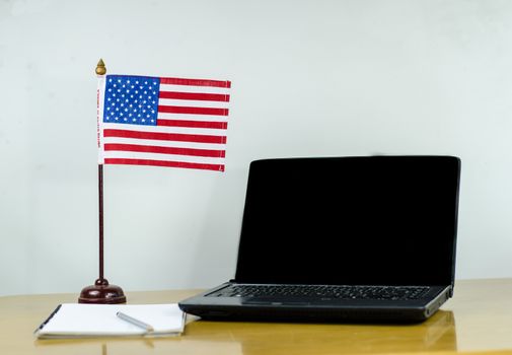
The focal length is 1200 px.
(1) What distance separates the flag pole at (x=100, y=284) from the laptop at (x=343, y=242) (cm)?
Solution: 41.2 centimeters
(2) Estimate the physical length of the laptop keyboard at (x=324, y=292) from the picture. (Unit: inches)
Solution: Best guess, 13.6 inches.
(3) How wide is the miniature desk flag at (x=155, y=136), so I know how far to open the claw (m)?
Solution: Somewhere near 0.240 meters.
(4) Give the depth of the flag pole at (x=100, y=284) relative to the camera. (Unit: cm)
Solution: About 200.7 centimeters from the camera.
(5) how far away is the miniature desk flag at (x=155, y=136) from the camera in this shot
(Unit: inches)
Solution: Its depth is about 81.6 inches.
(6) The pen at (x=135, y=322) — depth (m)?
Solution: I'd say 1.743 meters.
